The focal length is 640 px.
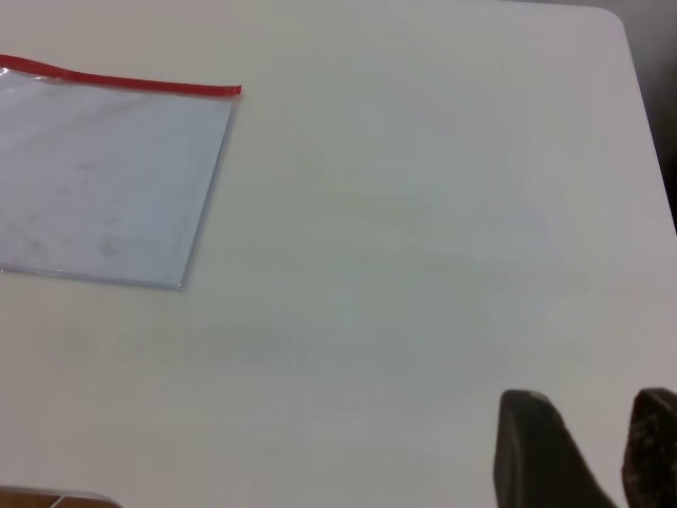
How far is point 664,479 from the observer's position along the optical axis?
11.4cm

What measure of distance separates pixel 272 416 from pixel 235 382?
39 mm

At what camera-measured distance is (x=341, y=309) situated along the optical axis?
524 millimetres

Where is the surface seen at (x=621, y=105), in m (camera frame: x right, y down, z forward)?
(0.291, -0.156, 0.655)

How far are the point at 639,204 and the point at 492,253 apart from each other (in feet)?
0.491

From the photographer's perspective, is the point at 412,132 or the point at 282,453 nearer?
the point at 282,453

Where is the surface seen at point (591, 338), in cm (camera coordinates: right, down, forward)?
(20.5, 6.2, 51.4)

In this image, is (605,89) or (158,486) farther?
(605,89)

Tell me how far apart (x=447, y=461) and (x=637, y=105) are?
422mm

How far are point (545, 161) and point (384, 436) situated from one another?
31.2 cm

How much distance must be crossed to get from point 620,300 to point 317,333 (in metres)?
0.250

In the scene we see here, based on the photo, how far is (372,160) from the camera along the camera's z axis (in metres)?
0.611

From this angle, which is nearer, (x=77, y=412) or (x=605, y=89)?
(x=77, y=412)

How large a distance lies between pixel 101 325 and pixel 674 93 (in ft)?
3.169

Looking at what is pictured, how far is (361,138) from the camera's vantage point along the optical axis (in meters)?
0.625

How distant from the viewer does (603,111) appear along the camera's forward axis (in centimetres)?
65.0

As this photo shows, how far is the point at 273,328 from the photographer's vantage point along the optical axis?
0.513m

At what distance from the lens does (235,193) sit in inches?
23.09

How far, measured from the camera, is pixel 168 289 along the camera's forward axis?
53.1 centimetres

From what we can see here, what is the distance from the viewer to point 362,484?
1.476 ft

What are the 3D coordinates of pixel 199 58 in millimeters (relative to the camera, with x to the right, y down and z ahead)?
(-140, -211, 680)
